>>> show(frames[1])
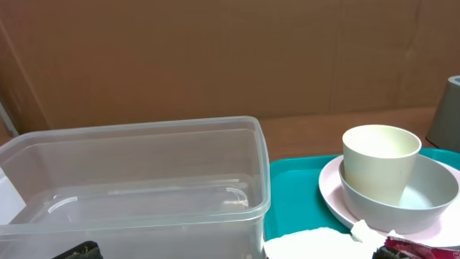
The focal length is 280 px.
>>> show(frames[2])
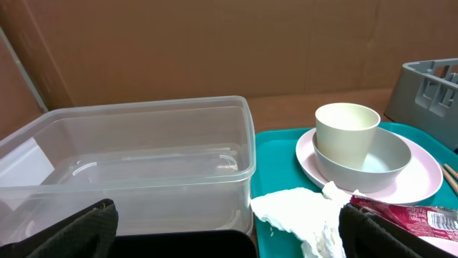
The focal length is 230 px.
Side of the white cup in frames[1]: right.
